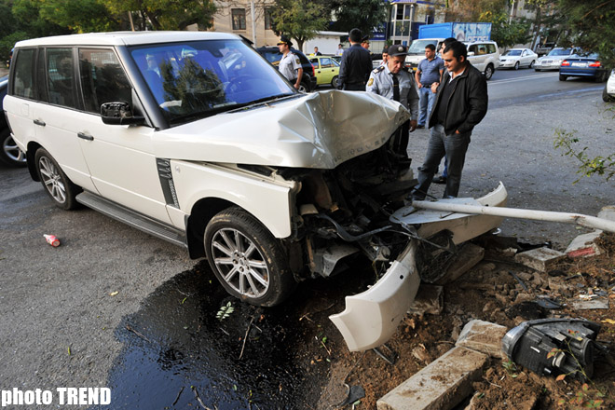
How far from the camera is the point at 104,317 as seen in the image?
338cm

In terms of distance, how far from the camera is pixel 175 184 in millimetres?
3377

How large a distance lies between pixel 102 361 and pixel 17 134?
4.10m

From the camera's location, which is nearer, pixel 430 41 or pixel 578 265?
pixel 578 265

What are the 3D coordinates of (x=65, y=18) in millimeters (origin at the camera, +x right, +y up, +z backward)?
(-13432, 10378, -22438)

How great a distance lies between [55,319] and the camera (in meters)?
3.38

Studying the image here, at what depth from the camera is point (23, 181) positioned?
22.7ft

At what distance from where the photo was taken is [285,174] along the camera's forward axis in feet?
8.86

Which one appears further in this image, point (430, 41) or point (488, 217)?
point (430, 41)

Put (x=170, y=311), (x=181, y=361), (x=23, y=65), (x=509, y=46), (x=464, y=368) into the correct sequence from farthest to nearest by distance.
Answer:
(x=509, y=46)
(x=23, y=65)
(x=170, y=311)
(x=181, y=361)
(x=464, y=368)

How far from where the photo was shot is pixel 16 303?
3623 mm

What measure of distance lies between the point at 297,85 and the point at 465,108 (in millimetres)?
4773

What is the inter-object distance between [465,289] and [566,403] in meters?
1.22

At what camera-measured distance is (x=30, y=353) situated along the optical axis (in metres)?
3.01

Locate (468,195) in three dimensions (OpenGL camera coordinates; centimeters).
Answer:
(219, 13, -549)

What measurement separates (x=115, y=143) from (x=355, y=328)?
111 inches

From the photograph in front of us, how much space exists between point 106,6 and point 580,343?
25575mm

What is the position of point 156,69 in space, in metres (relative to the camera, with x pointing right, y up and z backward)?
(-1.35, 1.21, -3.61)

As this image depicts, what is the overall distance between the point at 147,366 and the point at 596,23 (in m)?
4.75

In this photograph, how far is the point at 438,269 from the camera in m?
3.38

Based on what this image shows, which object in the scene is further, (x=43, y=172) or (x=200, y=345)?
(x=43, y=172)

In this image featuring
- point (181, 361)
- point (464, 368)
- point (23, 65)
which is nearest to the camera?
point (464, 368)

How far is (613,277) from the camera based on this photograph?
3.13 metres
